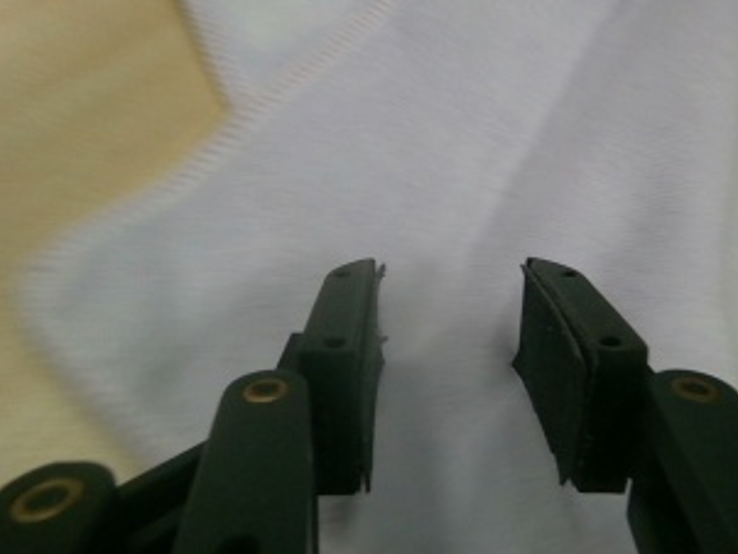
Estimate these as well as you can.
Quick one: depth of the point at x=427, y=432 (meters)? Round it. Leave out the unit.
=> 0.13
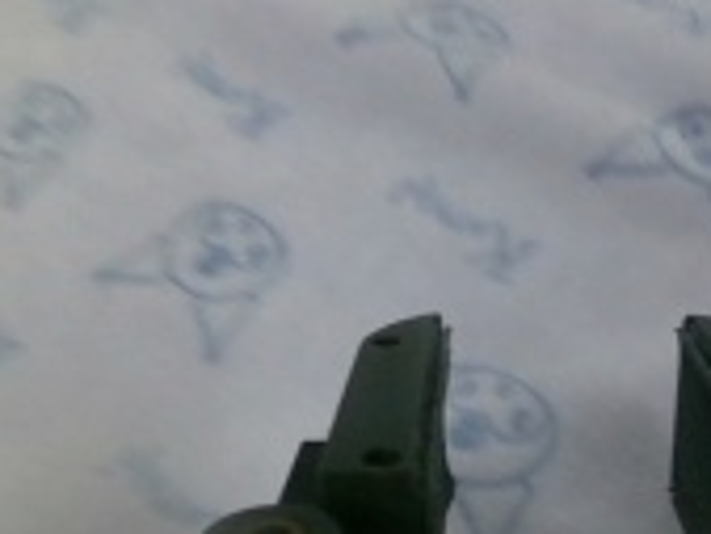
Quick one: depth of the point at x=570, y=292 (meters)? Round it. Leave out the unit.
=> 0.12
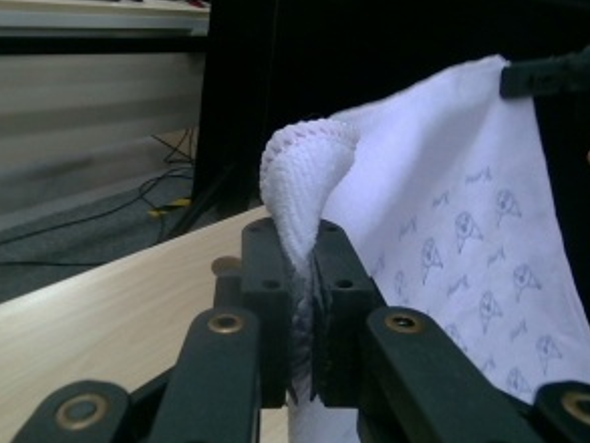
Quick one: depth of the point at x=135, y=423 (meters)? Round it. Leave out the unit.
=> 0.06
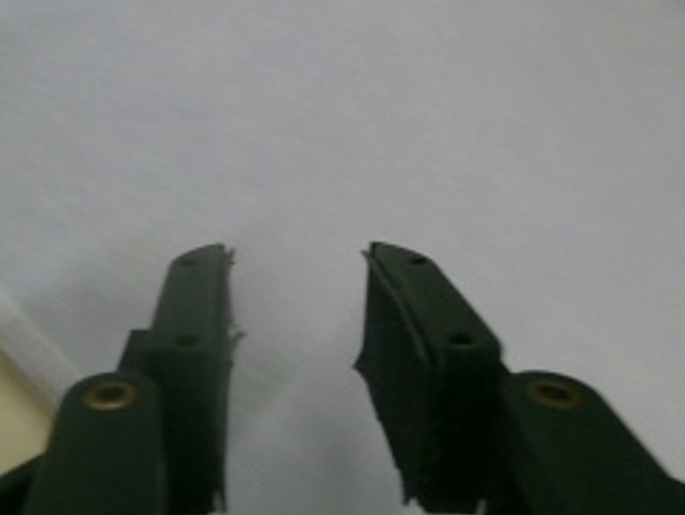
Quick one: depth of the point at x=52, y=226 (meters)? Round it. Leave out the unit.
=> 0.13
